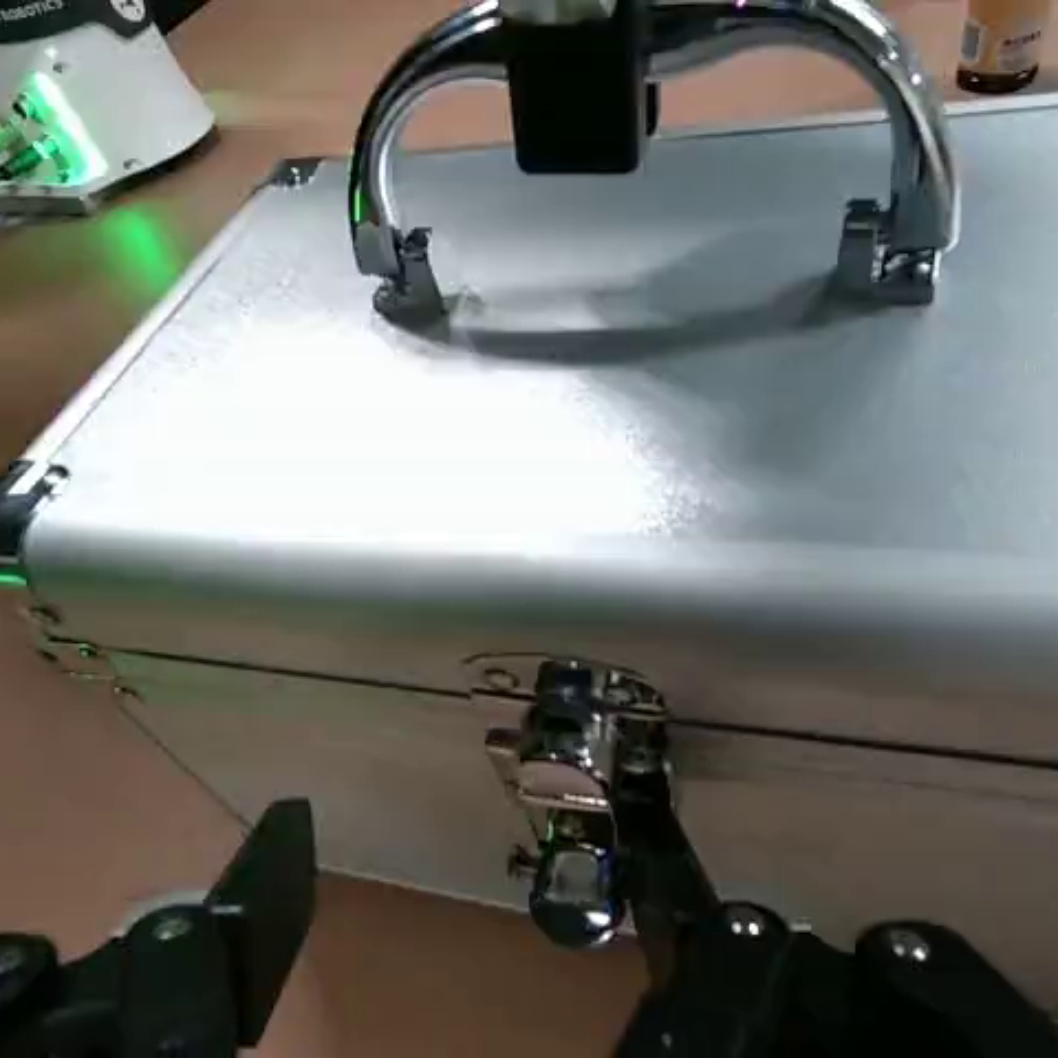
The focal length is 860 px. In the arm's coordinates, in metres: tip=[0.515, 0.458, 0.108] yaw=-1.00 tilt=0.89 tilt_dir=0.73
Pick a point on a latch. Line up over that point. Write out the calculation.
Latch: at (574, 772)
Spot straight below the gripper: (568, 991)
Offset right in the picture ~ 0.021 m
Offset up in the picture ~ -0.002 m
Picture right, in the arm's axes = (cos(yaw), sin(yaw)) = (cos(-1.00), sin(-1.00)) = (0.540, -0.841)
Picture up, in the arm's axes = (-sin(yaw), cos(yaw)) = (0.841, 0.540)
Move = offset right * picture right + offset up * picture up = 0.021 * (0.540, -0.841) + (-0.002) * (0.841, 0.540) = (0.010, -0.019) m
New position = tip + move = (0.515, 0.458) + (0.010, -0.019) = (0.525, 0.439) m
Length of the move = sqrt(0.010**2 + (-0.019)**2) = 0.021 m
Lined up to begin with (within 0.02 m)? 0.021 >= 0.02, so no
